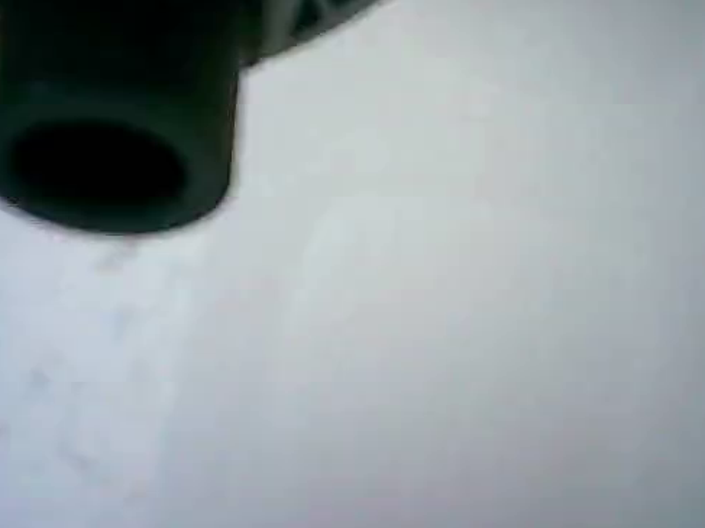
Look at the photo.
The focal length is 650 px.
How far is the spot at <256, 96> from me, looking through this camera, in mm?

Roughly 227 mm

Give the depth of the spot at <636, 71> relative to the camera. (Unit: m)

Roughly 0.225 m

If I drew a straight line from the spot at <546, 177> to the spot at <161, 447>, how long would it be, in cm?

Roughly 17.1 cm

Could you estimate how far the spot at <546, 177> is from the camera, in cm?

Roughly 23.1 cm

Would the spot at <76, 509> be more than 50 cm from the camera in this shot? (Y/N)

N

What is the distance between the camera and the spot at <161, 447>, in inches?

Roughly 9.6 in

